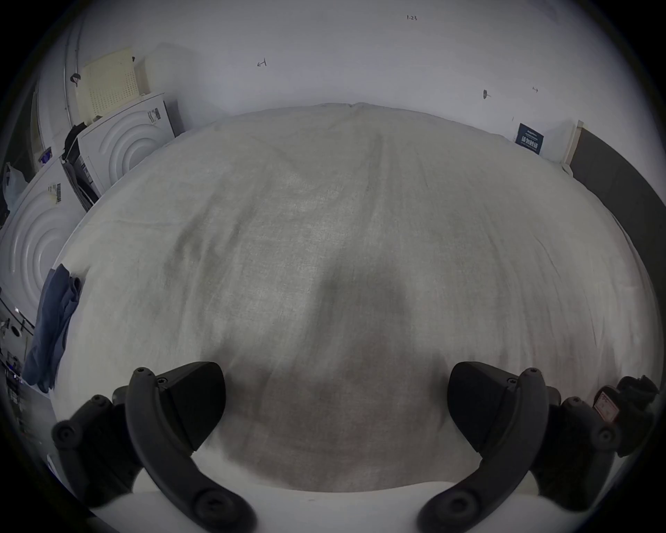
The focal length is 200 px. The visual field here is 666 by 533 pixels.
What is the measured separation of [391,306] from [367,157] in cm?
18.2

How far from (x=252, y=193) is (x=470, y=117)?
38.41 inches

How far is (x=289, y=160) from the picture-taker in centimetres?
20.6

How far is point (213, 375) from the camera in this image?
0.218 feet

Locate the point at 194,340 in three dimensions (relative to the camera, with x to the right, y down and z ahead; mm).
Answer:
(-78, 41, 88)

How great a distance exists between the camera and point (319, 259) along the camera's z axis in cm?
11.8

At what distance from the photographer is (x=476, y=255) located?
118 millimetres

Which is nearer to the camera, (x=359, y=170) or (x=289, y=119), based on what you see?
(x=359, y=170)

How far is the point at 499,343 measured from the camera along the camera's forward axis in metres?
0.081

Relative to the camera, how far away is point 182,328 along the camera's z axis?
3.59 inches

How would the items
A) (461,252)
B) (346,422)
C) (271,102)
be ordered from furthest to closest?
(271,102) → (461,252) → (346,422)

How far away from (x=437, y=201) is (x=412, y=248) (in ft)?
0.230

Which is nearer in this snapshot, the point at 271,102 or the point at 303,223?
the point at 303,223

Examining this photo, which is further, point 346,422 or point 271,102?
point 271,102

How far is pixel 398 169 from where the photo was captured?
0.189 meters

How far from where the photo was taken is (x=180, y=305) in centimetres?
10.1

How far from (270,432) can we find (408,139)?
0.378 m

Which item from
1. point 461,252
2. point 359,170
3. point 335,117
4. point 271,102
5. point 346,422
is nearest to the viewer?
point 346,422

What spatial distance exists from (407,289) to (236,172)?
0.223 meters

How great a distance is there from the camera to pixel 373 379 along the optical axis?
78 mm

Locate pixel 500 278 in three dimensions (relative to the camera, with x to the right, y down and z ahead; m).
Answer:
(0.117, 0.008, 0.106)

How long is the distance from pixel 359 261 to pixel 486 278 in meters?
0.089

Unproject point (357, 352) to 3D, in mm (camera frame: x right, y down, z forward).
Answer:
(11, 40, 86)
